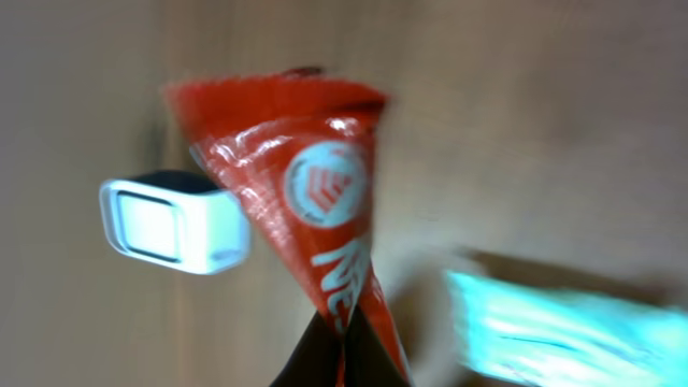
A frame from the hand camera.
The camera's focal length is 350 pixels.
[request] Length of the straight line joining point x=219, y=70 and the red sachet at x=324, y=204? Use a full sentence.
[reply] The actual distance between point x=219, y=70 and the red sachet at x=324, y=204 is close to 30.7 cm.
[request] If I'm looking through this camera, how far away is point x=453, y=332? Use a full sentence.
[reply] The depth at point x=453, y=332 is 27.5 cm.
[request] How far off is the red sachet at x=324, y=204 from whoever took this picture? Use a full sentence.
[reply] The depth at the red sachet at x=324, y=204 is 7.8 cm.
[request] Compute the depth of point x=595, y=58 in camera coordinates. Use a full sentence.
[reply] From the lens, point x=595, y=58 is about 18.6 cm away.
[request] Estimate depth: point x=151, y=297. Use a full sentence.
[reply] The distance between the lens and point x=151, y=297 is 51.3 cm.
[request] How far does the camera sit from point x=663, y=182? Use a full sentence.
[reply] By my estimate, point x=663, y=182 is 18.3 cm from the camera.
